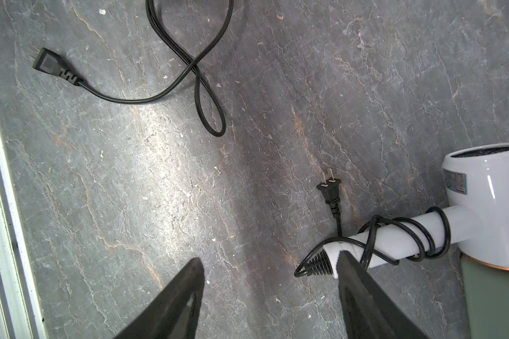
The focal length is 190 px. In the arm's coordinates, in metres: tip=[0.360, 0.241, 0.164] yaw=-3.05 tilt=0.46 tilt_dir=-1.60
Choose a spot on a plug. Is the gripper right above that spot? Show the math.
Plug: at (51, 64)
Where the gripper would land: (260, 205)
Error right in the image ~ -0.249 m
Error up in the image ~ 0.158 m
Image right, in the arm's axes = (cos(yaw), sin(yaw)) = (cos(-3.05), sin(-3.05)) = (-0.996, -0.091)
Image up, in the arm's axes = (-sin(yaw), cos(yaw)) = (0.091, -0.996)
Move = error right * image right + error up * image up = -0.249 * (-0.996, -0.091) + 0.158 * (0.091, -0.996) = (0.262, -0.135) m
New position = tip + move = (0.360, 0.241) + (0.262, -0.135) = (0.622, 0.106) m
Length of the move = sqrt(0.262**2 + (-0.135)**2) = 0.295 m
Lined up (within 0.02 m)? 0.295 >= 0.02, so no
